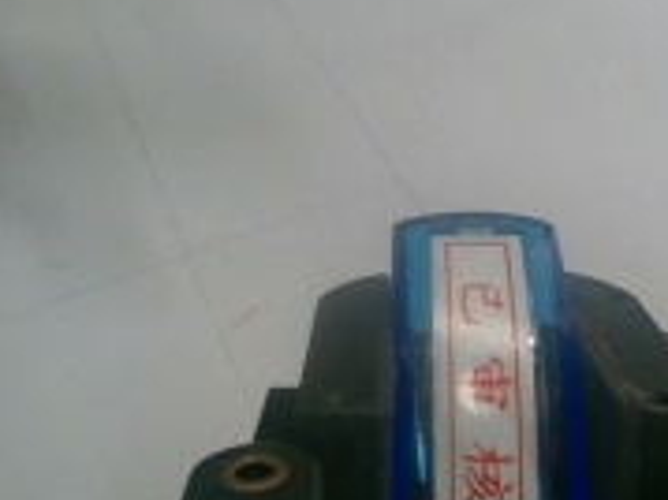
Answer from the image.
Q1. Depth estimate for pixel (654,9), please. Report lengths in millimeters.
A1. 403mm

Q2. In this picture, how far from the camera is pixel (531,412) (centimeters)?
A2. 7.8cm

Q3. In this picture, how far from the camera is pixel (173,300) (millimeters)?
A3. 308mm

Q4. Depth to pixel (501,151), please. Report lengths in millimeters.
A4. 345mm

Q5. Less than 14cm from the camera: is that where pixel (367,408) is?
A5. yes

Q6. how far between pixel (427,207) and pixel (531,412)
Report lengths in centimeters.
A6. 25.2cm

